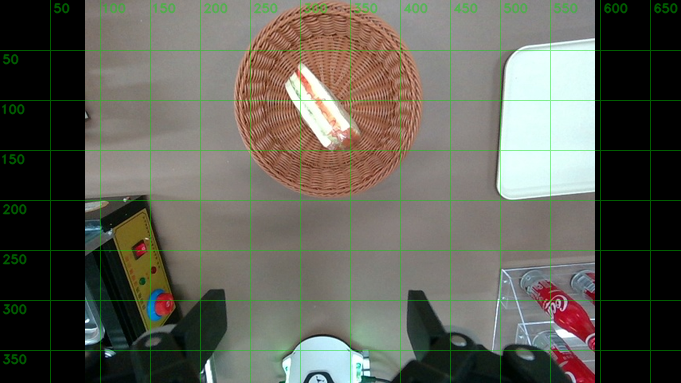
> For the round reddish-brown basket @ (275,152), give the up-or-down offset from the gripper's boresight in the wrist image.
65 millimetres up
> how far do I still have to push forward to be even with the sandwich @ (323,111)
298 millimetres
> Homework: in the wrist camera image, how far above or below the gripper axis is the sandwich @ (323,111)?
124 millimetres up
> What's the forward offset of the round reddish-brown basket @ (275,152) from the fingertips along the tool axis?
390 millimetres
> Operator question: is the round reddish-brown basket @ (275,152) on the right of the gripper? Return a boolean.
False
